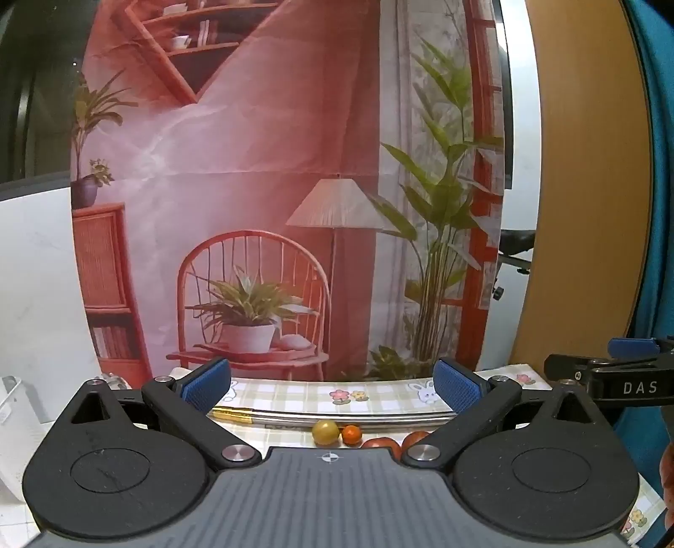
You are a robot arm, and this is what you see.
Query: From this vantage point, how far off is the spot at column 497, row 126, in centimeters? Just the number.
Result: 73.9
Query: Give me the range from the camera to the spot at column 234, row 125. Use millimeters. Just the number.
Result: 667
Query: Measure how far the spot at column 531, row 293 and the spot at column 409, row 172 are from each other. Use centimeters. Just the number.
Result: 45.2
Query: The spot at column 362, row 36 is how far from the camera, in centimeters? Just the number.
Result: 62.9
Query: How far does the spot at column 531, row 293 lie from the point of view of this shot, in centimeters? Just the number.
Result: 71.3
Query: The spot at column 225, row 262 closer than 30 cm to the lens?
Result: Nope
